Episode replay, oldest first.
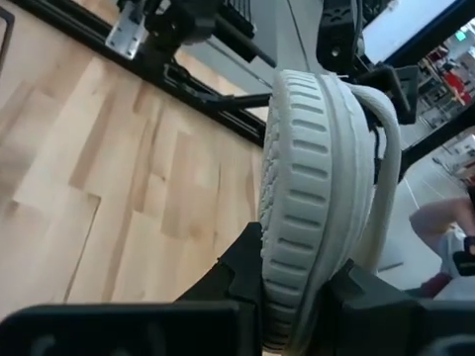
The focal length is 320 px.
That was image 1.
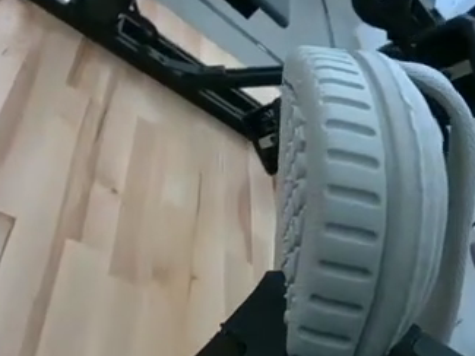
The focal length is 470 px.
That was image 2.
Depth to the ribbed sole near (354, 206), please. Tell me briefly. Maybe 6.7 cm.
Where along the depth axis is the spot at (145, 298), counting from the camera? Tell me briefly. Approximately 44.3 cm.
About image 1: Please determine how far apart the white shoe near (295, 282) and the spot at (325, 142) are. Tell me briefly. They're about 3.1 cm apart.
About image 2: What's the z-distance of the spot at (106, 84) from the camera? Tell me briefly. Maybe 57.2 cm.
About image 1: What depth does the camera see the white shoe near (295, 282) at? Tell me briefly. Roughly 6.9 cm from the viewpoint.
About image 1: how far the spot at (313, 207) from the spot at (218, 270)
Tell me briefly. I get 2.5 cm.
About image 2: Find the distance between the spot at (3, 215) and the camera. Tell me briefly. Somewhere near 39.8 cm.
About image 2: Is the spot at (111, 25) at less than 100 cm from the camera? yep
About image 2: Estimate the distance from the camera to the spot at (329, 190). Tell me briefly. I'd estimate 6.7 cm.
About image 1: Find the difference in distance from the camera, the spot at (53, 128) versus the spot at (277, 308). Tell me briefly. Looks like 36.3 cm.
